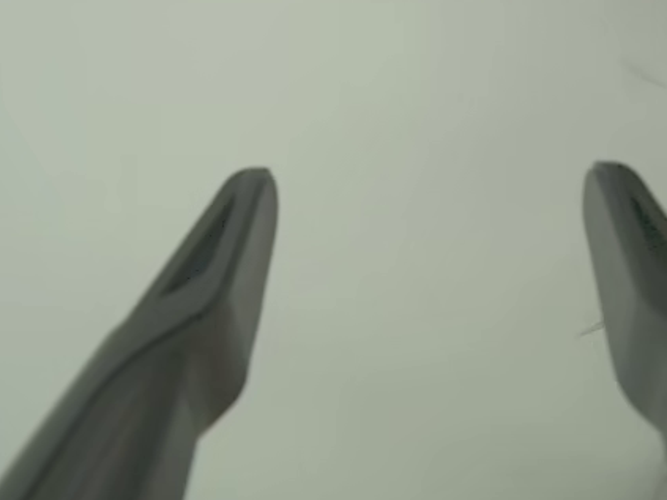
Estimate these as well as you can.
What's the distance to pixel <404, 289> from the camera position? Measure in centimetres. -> 70.5
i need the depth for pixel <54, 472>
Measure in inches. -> 2.7
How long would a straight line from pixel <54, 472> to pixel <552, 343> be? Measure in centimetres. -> 73.4
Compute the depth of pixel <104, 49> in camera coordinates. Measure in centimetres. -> 55.7
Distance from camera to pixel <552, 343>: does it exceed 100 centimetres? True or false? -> False.
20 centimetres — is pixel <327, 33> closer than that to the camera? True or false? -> False.
